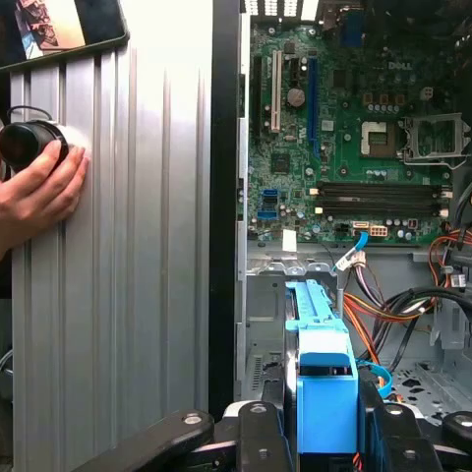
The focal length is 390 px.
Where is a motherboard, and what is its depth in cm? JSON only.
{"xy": [358, 132], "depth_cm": 43.6}
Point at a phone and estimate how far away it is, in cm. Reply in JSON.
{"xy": [19, 33], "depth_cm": 42.6}
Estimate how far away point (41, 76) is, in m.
0.437
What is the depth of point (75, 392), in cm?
44.9
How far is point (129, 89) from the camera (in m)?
0.441
